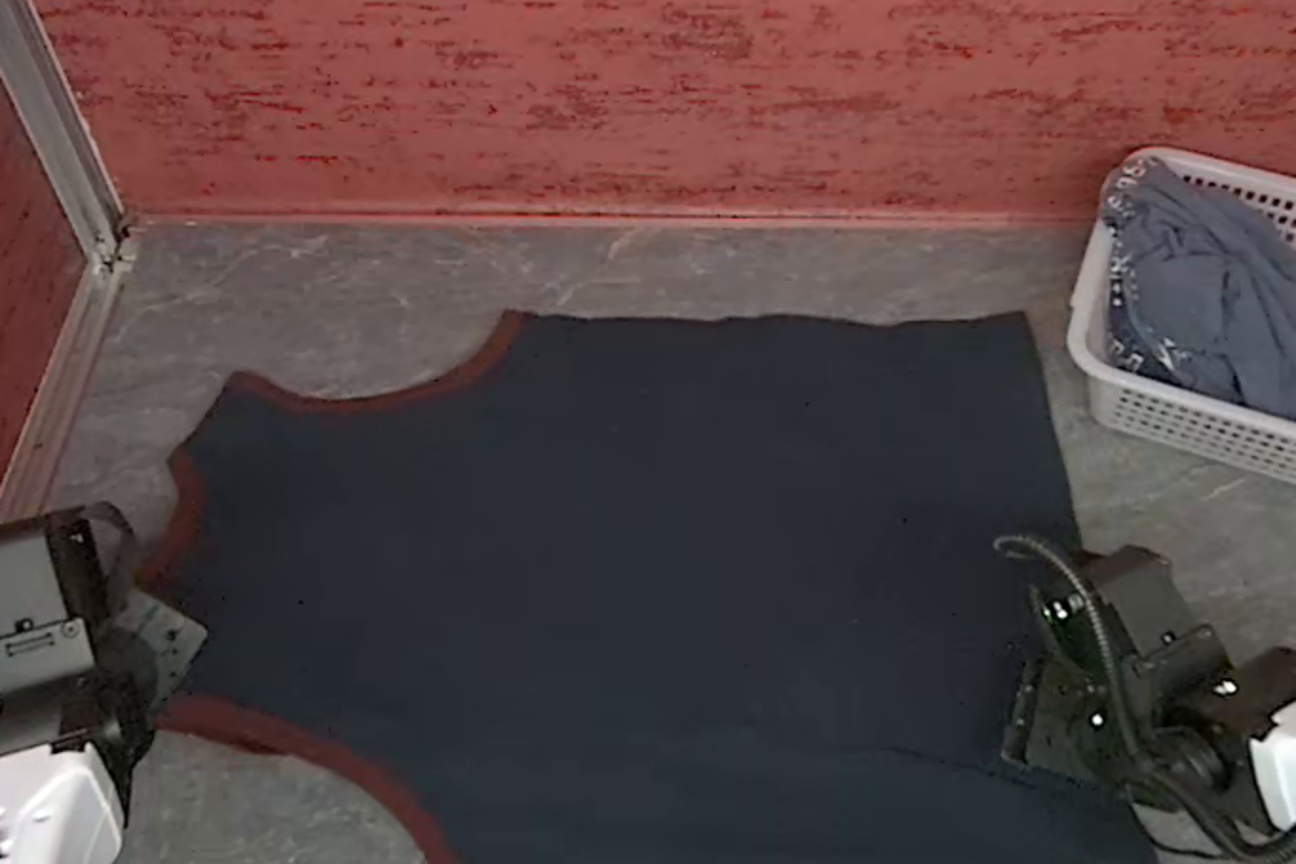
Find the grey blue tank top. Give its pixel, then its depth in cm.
(1201, 291), 103.7 cm
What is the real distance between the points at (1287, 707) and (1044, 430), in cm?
47.7
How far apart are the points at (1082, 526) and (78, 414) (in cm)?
80.4
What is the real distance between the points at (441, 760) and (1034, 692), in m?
0.376
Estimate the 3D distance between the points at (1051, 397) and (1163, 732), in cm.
47.1
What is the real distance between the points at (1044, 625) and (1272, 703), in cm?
14.1
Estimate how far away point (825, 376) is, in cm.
113.8
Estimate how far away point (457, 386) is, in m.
1.112
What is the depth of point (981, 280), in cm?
121.1
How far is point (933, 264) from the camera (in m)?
1.223
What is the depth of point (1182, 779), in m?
0.648
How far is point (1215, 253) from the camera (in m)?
1.067
